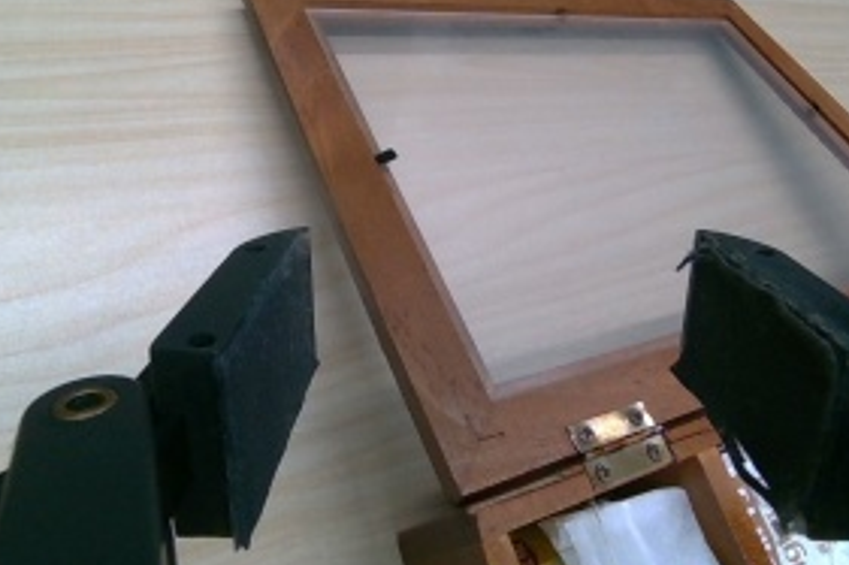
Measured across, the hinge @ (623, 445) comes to 1.6 cm.
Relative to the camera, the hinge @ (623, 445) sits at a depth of 15.4 cm.
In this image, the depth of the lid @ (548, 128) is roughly 27.2 cm.
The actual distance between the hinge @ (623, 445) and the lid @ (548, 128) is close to 15.2 cm.
